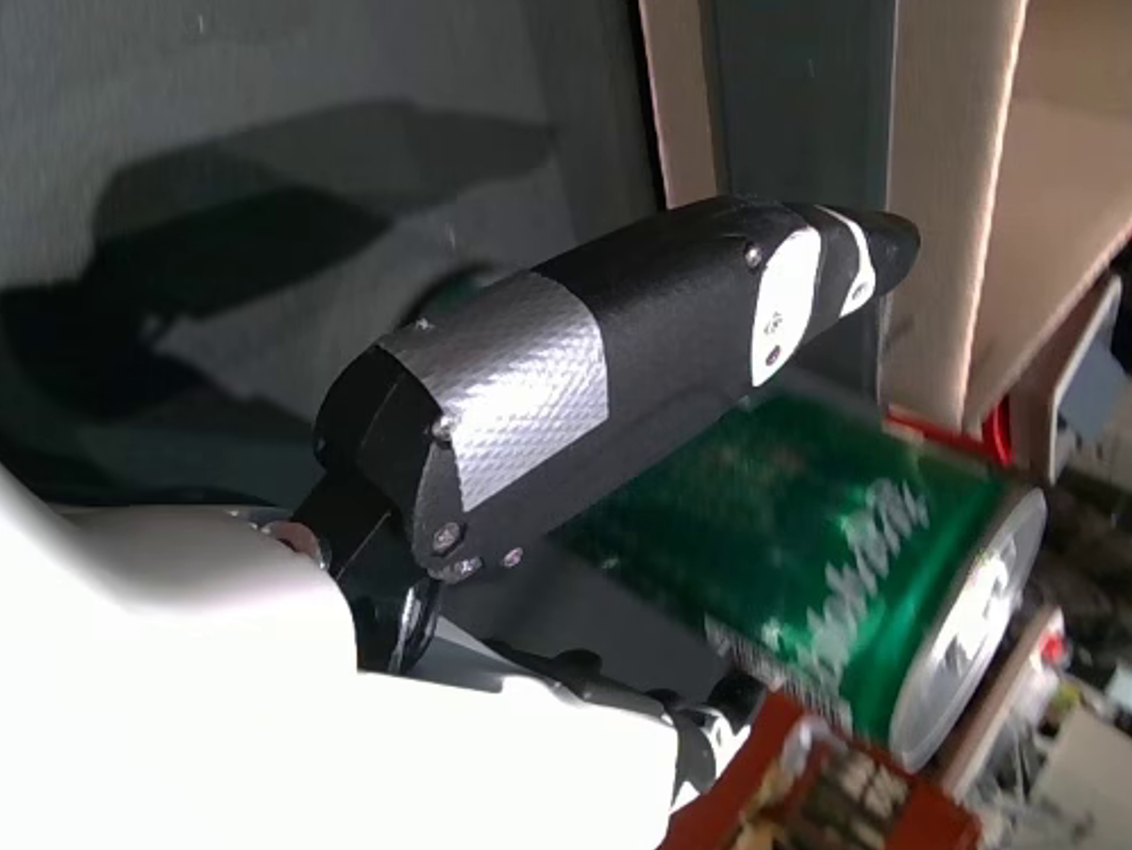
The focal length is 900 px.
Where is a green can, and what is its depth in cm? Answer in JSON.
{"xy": [851, 557], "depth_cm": 14.6}
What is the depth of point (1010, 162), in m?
0.335
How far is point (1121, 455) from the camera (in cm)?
412.3
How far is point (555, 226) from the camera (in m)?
0.232
